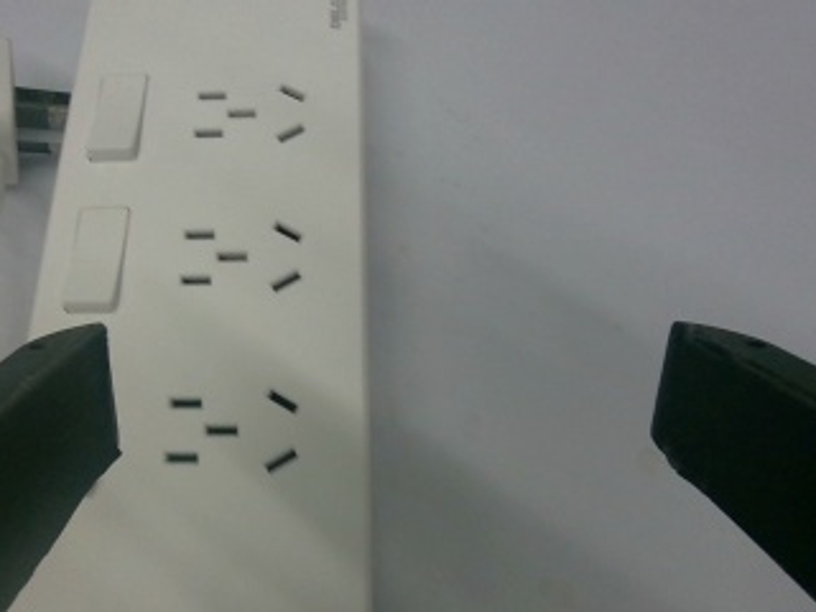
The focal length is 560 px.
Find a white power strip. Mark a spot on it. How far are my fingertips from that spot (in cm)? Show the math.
Where the fingertips would meet: pixel (373, 348), depth ≈ 11.2 cm
White power strip: pixel (202, 256), depth ≈ 14.1 cm
Forward = object depth - fingertip depth = 14.1 - 11.2 = 2.9 cm
Right of the fingertips ≈ -4.1 cm
Down from the fingertips ≈ -2.1 cm
Total distance = √(forward² + right² + down²) = √(2.9² + (-4.1)² + (-2.1)²) = 5.4 cm
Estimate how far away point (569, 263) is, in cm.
16.3
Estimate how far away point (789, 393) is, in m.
0.068
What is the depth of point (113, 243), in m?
0.142
